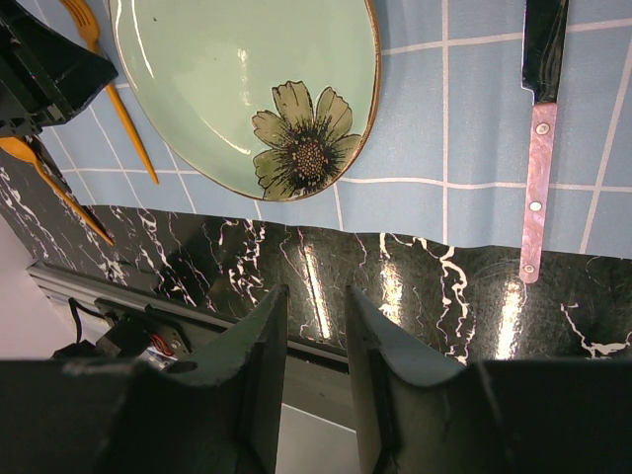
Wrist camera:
The spot at pixel 242,358 is at a depth of 78 mm.
The camera sees the spot at pixel 264,223 at a depth of 355 mm.
The spot at pixel 604,127 is at a depth of 194 mm.
The z-distance from the camera to the spot at pixel 473,238 is 264 mm.
The spot at pixel 449,235 lies at roughly 270 mm from the camera.
Checking the spot at pixel 463,111 against the spot at pixel 32,224, the farther from the camera turns out to be the spot at pixel 32,224.
The spot at pixel 473,238 and the spot at pixel 242,358 are 222 mm apart.
